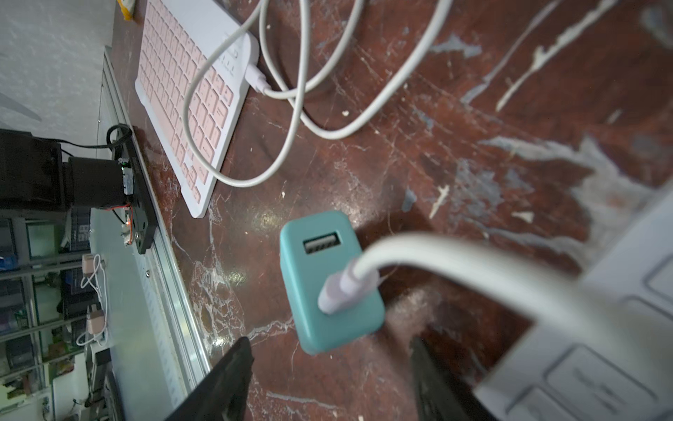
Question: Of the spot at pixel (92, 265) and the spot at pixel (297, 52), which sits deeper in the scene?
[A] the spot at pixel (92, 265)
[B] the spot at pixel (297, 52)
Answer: A

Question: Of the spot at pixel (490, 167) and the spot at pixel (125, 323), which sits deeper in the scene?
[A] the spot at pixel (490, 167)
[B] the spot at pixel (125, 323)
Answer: B

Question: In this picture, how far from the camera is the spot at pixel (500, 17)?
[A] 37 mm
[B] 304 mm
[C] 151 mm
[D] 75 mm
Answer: D

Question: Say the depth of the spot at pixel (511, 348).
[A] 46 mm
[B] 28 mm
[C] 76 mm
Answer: C

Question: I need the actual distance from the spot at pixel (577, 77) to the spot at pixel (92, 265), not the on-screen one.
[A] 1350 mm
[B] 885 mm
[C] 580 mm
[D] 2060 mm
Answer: B

